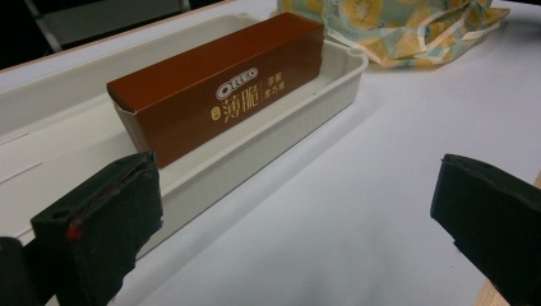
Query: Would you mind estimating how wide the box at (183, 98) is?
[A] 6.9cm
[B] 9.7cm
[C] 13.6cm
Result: A
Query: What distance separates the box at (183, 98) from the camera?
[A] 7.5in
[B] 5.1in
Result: A
